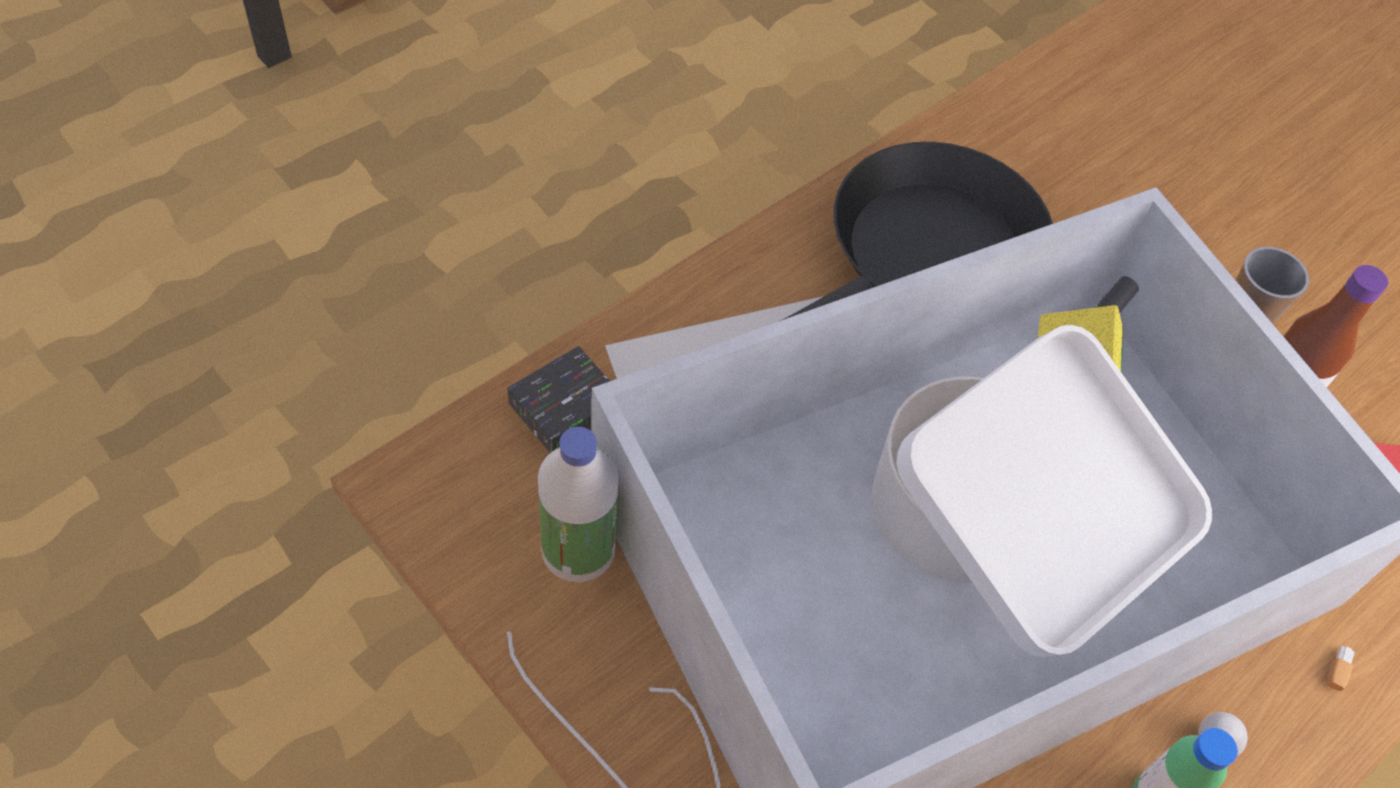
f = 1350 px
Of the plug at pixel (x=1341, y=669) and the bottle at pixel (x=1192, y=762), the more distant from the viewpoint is the plug.
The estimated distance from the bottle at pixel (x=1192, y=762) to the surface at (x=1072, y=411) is 0.30 metres.
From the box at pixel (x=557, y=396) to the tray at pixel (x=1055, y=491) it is 0.47 metres.
